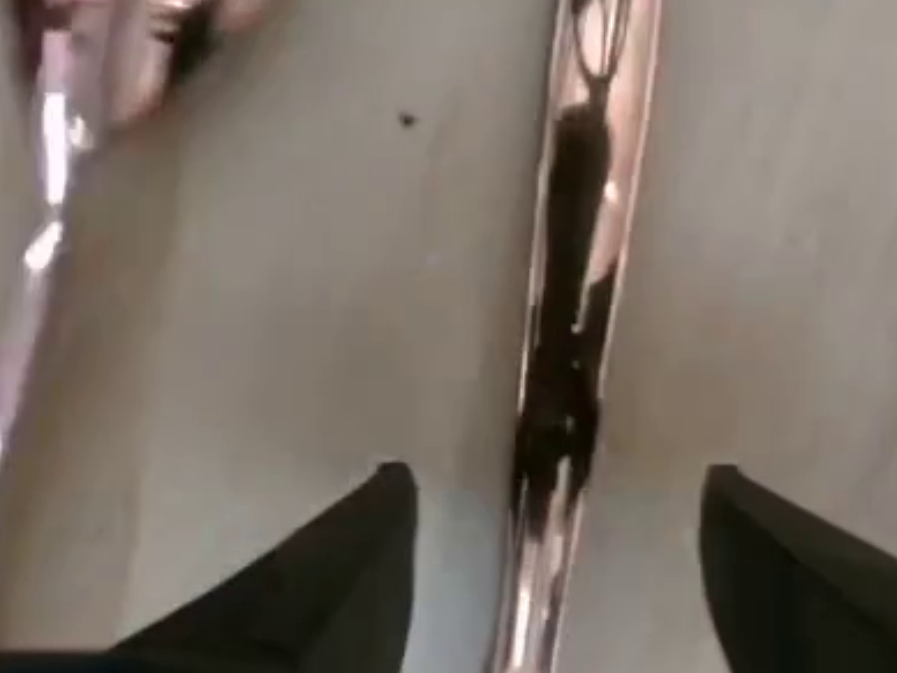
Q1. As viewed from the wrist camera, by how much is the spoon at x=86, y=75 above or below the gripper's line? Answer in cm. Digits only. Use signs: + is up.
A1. 5.6

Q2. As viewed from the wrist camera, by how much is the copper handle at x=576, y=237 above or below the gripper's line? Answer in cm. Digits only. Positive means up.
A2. 3.4

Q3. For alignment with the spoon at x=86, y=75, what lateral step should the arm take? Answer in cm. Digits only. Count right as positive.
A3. -6.4

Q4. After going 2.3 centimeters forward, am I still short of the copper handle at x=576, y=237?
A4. No

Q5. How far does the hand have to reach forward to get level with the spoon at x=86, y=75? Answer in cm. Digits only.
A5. 1.1

